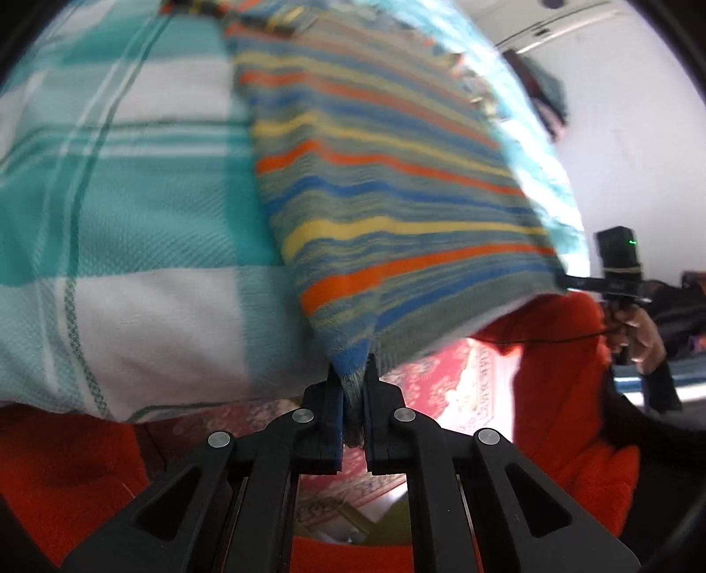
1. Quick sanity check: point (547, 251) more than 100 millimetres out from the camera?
Yep
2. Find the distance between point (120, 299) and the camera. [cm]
8.1 centimetres
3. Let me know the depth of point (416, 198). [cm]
18.5 centimetres
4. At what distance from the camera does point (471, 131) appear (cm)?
27.8 centimetres
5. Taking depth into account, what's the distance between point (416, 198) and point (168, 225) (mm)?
159 millimetres
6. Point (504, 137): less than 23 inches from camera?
Yep
